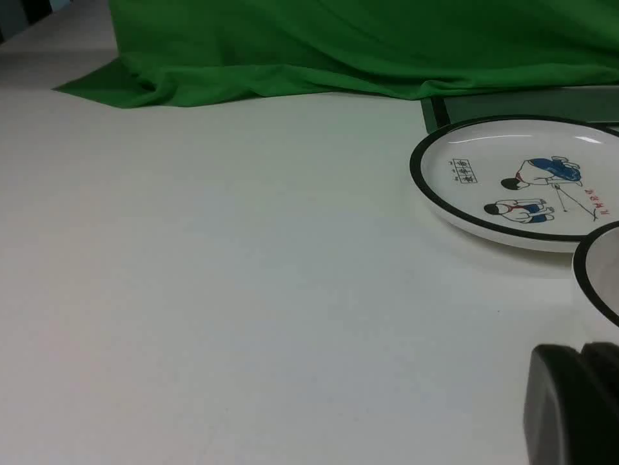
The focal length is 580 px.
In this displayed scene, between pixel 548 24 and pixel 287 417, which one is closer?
pixel 287 417

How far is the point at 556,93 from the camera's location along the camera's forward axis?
0.593 m

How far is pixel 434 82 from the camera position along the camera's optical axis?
601mm

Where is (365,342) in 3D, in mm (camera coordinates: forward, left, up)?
(318, -31, -61)

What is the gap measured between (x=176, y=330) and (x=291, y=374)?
0.076 m

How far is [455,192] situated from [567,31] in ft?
0.888

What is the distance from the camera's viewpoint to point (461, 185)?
0.439 meters

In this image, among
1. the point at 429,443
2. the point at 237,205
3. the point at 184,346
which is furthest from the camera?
the point at 237,205

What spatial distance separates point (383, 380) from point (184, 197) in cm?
23.8

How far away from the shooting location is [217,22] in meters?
0.604

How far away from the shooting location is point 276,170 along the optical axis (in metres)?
0.493

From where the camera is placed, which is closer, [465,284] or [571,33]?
[465,284]

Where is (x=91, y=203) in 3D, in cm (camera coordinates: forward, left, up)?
(46.3, 16.7, 2.2)

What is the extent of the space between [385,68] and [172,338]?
39.2cm

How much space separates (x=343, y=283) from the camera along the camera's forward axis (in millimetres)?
362

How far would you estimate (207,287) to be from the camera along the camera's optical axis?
0.369 m

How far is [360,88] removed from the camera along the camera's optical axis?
2.029ft

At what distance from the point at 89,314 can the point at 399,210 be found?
0.717ft

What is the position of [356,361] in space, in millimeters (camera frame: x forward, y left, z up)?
(307, -25, -68)

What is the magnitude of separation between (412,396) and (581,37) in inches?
18.25

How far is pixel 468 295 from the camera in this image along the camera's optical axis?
345 millimetres

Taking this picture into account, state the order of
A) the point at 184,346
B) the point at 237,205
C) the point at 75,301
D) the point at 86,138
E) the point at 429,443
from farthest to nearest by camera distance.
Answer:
the point at 86,138 → the point at 237,205 → the point at 75,301 → the point at 184,346 → the point at 429,443

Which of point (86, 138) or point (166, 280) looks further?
point (86, 138)
